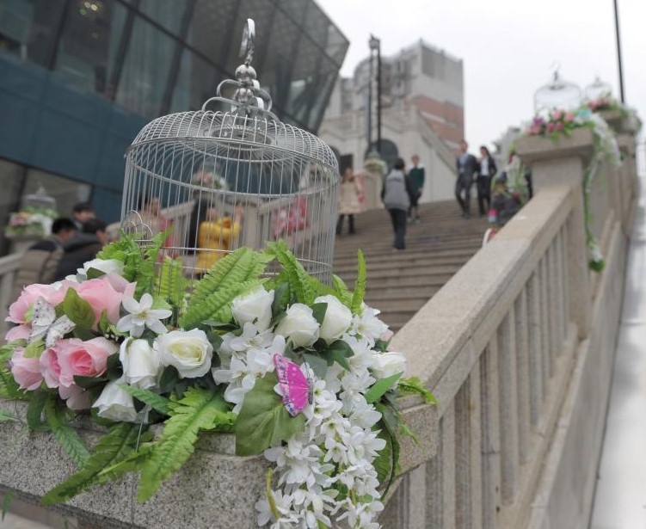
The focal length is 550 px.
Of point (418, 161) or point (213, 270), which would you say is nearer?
point (213, 270)

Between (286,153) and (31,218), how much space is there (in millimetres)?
8742

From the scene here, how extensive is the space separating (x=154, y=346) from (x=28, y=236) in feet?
31.2

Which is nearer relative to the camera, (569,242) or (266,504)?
(266,504)

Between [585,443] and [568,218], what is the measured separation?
204 centimetres

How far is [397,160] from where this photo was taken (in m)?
9.04

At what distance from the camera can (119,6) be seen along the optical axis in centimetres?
1341

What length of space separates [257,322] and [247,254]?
0.25m

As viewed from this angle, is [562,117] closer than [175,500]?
No

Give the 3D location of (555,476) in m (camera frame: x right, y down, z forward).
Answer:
(1.39, 1.27, 3.28)

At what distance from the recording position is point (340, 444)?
3.60 feet

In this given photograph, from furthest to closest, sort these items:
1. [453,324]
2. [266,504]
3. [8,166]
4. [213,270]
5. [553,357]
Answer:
[8,166], [553,357], [453,324], [213,270], [266,504]

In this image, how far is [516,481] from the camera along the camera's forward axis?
2.91 m

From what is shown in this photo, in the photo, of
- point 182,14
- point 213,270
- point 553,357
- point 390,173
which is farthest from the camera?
point 182,14

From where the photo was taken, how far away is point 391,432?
1.31 m

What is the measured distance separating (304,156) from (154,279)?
71 centimetres

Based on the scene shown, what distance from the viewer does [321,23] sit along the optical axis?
1948 cm

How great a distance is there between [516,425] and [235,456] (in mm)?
2351

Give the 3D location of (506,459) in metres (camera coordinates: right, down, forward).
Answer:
(0.95, 1.02, 2.86)

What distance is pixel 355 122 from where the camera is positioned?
34.0m

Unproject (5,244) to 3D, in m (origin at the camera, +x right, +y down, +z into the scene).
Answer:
(-6.83, -0.43, 11.83)

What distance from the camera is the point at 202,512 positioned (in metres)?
1.06

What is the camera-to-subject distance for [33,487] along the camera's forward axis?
4.26ft
